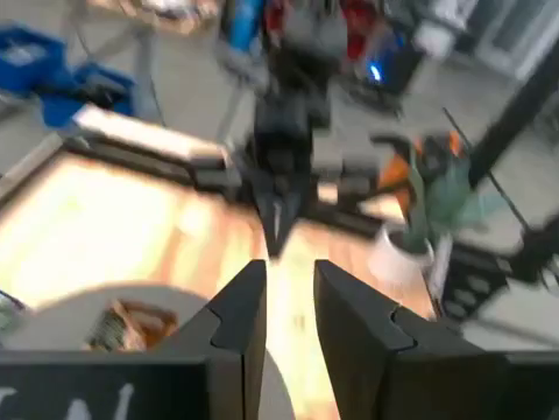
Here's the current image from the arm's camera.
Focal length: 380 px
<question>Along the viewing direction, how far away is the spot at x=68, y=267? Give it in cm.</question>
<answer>50.4 centimetres.</answer>
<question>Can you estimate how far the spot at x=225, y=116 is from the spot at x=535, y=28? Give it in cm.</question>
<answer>391.1 centimetres.</answer>
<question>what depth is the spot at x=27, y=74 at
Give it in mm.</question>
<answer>2185 millimetres.</answer>
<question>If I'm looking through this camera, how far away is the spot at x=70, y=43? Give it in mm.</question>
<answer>2822 millimetres.</answer>
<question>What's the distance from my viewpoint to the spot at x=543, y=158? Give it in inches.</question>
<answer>178.6 inches.</answer>
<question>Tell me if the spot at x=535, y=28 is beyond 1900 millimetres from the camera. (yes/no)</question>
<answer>Yes.</answer>
